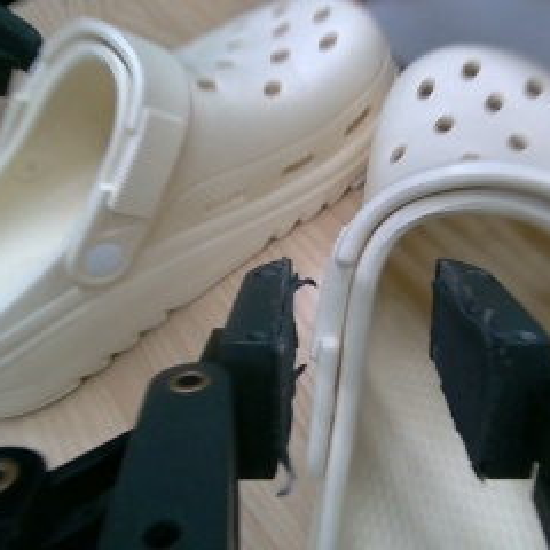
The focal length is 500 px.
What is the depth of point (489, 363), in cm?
7.6
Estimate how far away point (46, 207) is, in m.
0.231
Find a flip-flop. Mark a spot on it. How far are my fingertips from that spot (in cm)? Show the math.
Where the fingertips would meet: pixel (363, 303), depth ≈ 11.2 cm
Flip-flop: pixel (131, 198), depth ≈ 17.2 cm
Forward = object depth - fingertip depth = 17.2 - 11.2 = 6.0 cm
Right of the fingertips ≈ -7.5 cm
Down from the fingertips ≈ -3.3 cm
Straight-line distance = √(forward² + right² + down²) = √(6.0² + (-7.5)² + (-3.3)²) = 10.2 cm
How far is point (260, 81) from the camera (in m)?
0.201
